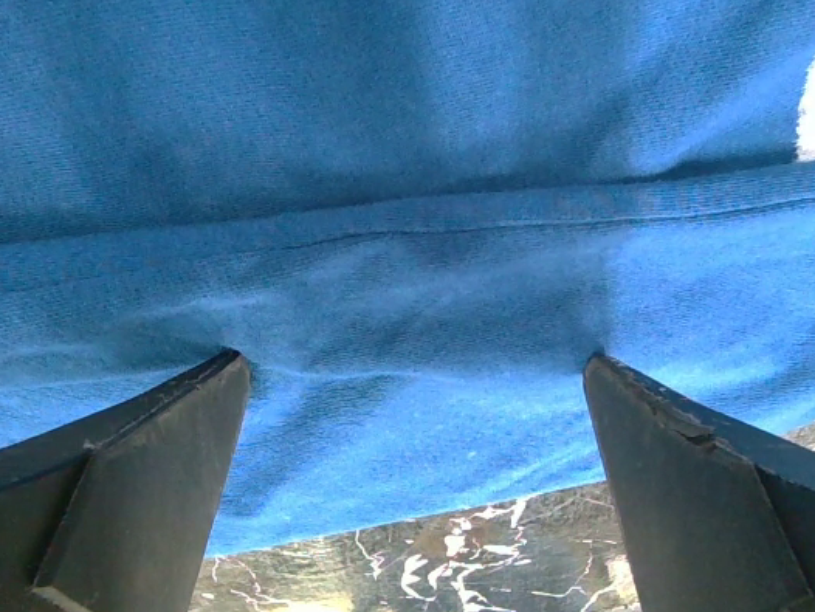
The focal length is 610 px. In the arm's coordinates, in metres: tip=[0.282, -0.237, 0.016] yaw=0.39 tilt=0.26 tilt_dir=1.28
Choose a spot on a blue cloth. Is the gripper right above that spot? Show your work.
Blue cloth: at (420, 158)
Spot straight below the gripper: (412, 364)
Error right in the image ≈ 0.002 m
Error up in the image ≈ 0.053 m
Image right, in the arm's axes = (cos(yaw), sin(yaw)) = (cos(0.39), sin(0.39)) = (0.925, 0.380)
Image up, in the arm's axes = (-sin(yaw), cos(yaw)) = (-0.380, 0.925)
Move = error right * image right + error up * image up = 0.002 * (0.925, 0.380) + 0.053 * (-0.380, 0.925) = (-0.018, 0.050) m
Target = tip + move = (0.282, -0.237) + (-0.018, 0.050) = (0.264, -0.187) m
Distance to move = sqrt((-0.018)^2 + 0.050^2) = 0.053 m
Lined up (within 0.02 m)? 0.053 >= 0.02, so no
